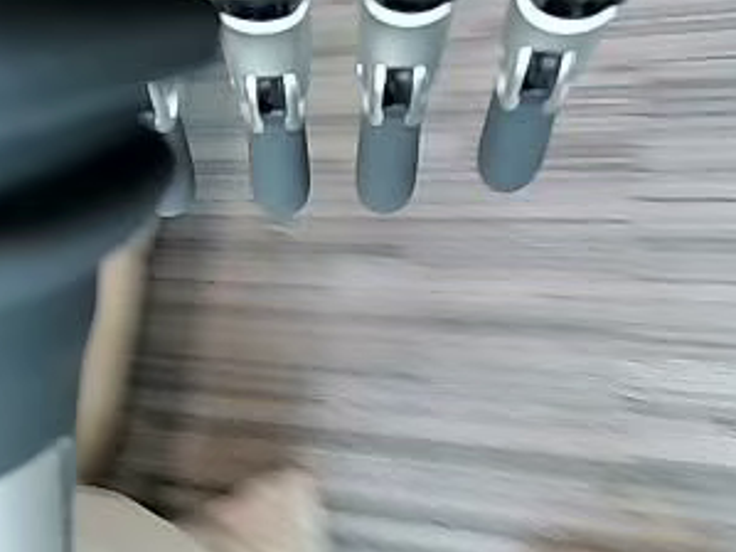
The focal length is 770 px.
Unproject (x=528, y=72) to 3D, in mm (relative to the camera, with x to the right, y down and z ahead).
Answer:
(29, -38, 158)

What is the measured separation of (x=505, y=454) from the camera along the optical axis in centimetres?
56.7

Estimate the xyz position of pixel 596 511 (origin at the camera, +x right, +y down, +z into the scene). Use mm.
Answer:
(153, 161, 546)

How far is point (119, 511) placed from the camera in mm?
405

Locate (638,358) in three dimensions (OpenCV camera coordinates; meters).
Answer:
(0.184, 0.060, 0.575)

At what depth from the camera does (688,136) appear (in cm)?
62.1

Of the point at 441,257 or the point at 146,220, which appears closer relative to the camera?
the point at 146,220

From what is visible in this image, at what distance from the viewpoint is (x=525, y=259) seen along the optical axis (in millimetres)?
612

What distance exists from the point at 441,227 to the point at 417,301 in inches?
2.46

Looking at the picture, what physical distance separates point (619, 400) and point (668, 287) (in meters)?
0.09

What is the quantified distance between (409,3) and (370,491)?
48.4 cm

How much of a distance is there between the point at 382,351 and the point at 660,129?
25.7cm

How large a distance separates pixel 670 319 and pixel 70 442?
557mm

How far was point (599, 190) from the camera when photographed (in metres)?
0.62

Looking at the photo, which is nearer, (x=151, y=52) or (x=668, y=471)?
(x=151, y=52)

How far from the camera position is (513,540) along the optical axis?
21.54 inches

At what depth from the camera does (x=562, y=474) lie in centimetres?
55.7

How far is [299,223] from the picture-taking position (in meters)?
0.66

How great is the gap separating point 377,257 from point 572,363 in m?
0.17

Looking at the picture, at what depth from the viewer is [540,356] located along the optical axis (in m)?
0.59

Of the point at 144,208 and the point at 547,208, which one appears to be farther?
the point at 547,208
